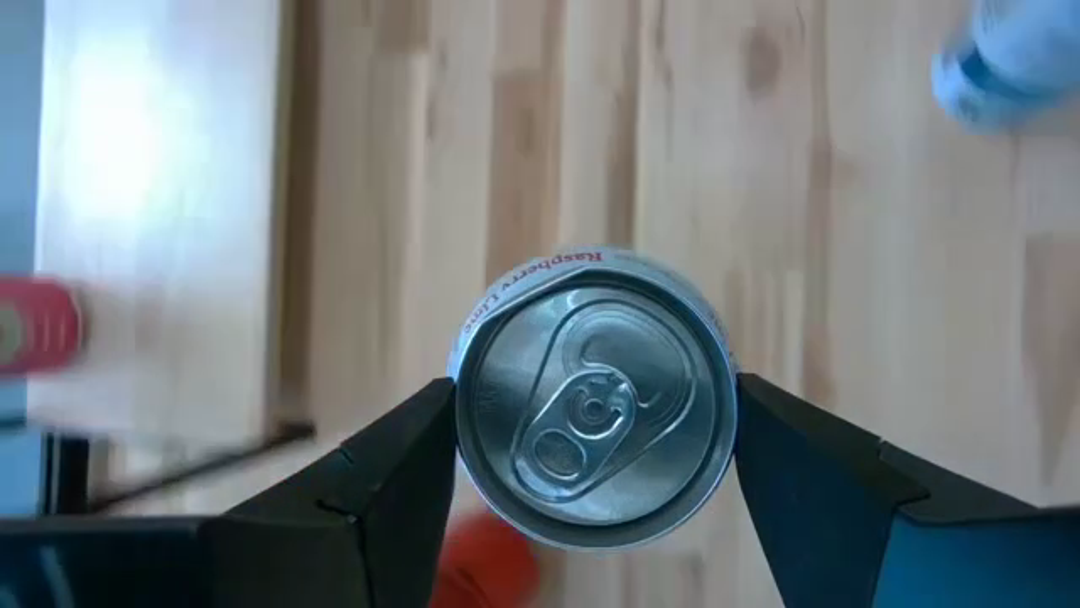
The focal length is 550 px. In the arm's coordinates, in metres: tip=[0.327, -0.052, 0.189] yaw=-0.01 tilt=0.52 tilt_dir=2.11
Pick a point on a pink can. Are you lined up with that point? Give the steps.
Pink can: pixel (594, 401)
Where the gripper would land: (594, 404)
Gap right in the image ≈ 0.002 m
Gap up in the image ≈ 0.001 m
Image right, in the arm's axes = (cos(yaw), sin(yaw)) = (cos(-0.01), sin(-0.01)) = (1.000, -0.010)
Image up, in the arm's axes = (-sin(yaw), cos(yaw)) = (0.010, 1.000)
Move = gap right · image right + gap up · image up = 0.002 · (1.000, -0.010) + 0.001 · (0.010, 1.000) = (0.002, 0.001) m
New position = tip + move = (0.327, -0.052) + (0.002, 0.001) = (0.329, -0.051) m
Length of the move = √(0.002² + 0.001²) = 0.002 m
Lined up (within 0.02 m)? 0.002 < 0.02, so yes
